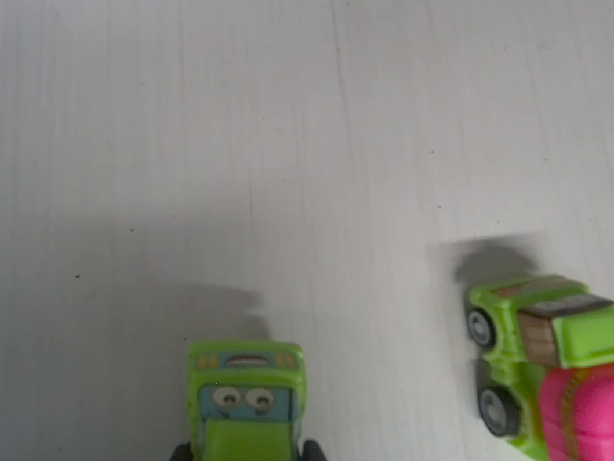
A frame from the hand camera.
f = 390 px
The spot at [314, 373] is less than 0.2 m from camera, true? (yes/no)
yes
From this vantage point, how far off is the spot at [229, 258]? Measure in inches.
4.8 in
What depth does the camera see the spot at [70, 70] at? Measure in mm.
124 mm
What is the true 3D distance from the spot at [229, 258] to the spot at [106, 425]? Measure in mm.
59 mm
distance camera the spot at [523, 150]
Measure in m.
0.148 m
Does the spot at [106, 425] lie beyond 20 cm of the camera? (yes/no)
no
